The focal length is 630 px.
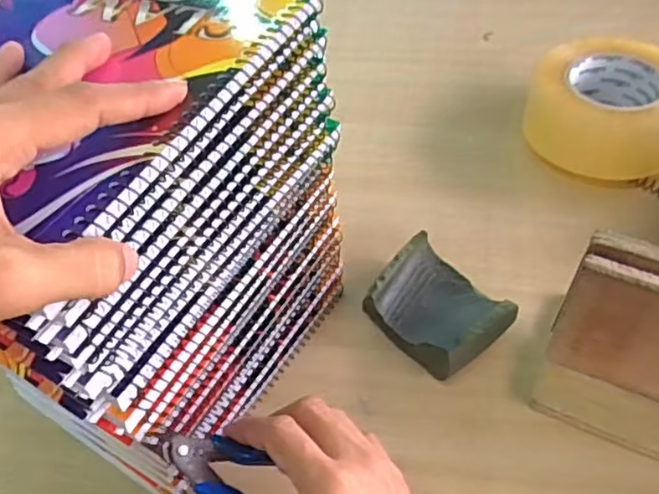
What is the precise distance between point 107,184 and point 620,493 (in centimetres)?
33.6

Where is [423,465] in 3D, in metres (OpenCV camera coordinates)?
(0.059, 0.137, 0.390)

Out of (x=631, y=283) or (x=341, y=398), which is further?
(x=341, y=398)

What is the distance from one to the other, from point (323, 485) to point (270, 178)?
5.97 inches

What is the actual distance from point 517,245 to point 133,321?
12.80 inches

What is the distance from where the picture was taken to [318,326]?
0.45 m

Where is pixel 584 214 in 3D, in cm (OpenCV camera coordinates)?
(20.3, -2.5, 50.9)

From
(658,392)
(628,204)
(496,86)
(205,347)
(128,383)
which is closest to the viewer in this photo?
(128,383)

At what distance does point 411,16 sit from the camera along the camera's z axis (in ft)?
2.35

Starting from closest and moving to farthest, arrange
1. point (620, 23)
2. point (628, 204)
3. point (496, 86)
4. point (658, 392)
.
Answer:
point (658, 392), point (628, 204), point (496, 86), point (620, 23)

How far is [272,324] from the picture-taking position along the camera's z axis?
0.40 m

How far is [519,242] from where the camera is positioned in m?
0.50

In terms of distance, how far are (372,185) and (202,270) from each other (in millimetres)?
270

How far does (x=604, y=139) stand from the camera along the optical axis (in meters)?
0.52

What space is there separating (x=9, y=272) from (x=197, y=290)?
125mm

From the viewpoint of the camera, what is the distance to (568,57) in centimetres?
53.9

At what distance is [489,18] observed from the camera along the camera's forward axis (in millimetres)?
702

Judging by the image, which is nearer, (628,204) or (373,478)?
(373,478)

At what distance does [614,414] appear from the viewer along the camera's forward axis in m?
0.39

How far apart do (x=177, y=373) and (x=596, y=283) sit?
0.761ft

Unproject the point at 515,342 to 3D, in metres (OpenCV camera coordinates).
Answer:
(0.129, 0.066, 0.440)

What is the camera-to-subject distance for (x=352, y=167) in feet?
1.82
